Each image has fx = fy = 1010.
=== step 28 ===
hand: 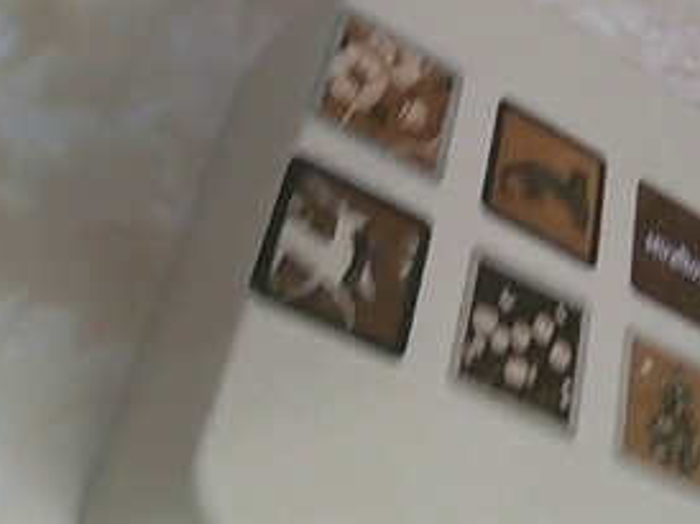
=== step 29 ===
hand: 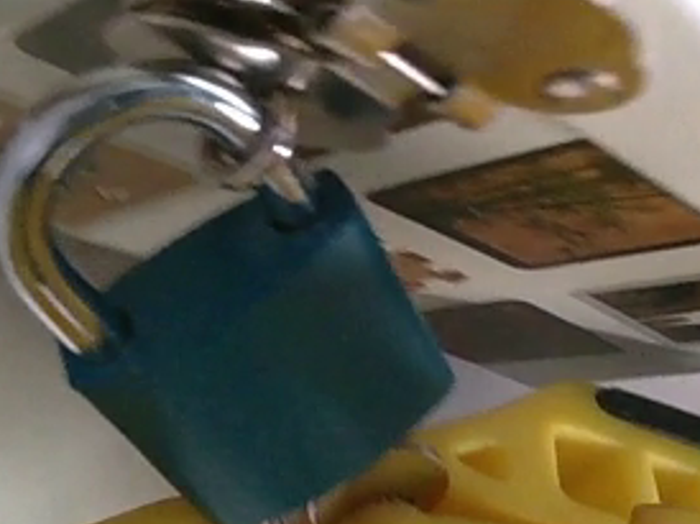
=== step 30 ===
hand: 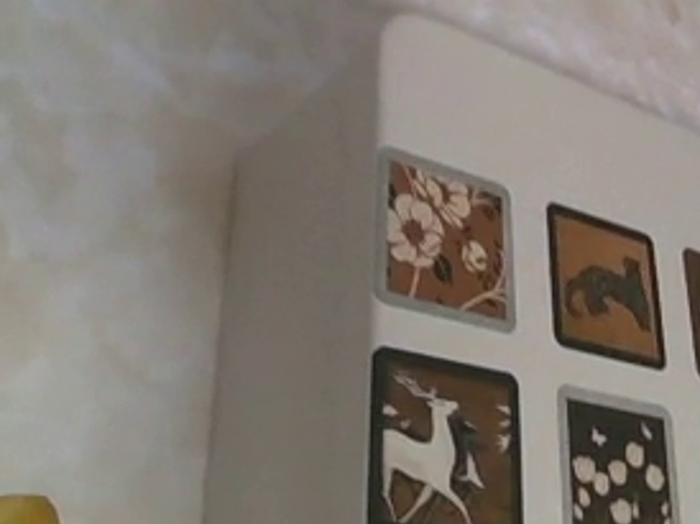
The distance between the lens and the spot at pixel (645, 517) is 9.4 in.
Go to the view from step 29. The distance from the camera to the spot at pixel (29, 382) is 5.1 in.
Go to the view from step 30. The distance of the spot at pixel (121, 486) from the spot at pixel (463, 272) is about 4.1 in.
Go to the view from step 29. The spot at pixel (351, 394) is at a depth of 3.1 in.
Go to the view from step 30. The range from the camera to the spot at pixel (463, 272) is 9.2 in.
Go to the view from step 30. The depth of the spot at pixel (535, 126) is 10.4 in.
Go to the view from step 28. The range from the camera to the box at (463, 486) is 8.8 in.
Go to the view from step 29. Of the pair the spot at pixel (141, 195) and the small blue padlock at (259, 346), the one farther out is the spot at pixel (141, 195).
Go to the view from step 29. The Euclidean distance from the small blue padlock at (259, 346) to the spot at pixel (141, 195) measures 1.3 in.
